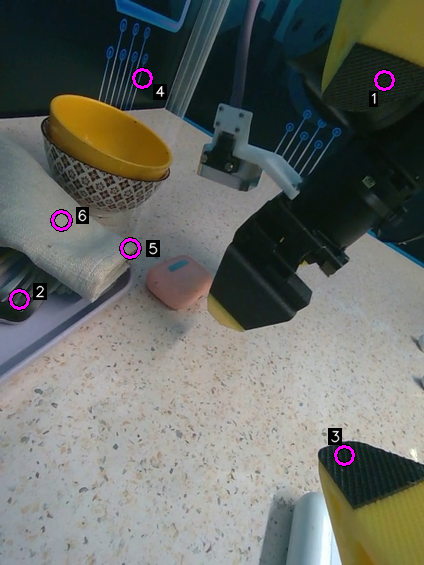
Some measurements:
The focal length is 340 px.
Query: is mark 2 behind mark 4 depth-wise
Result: no
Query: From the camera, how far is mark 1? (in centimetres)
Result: ~7.8 centimetres
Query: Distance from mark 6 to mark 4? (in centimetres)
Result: ~50.8 centimetres
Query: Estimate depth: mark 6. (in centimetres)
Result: ~24.8 centimetres
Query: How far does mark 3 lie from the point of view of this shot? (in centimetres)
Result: ~9.0 centimetres
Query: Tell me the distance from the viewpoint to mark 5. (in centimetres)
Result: ~25.5 centimetres
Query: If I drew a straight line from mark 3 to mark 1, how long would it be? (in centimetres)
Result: ~9.2 centimetres
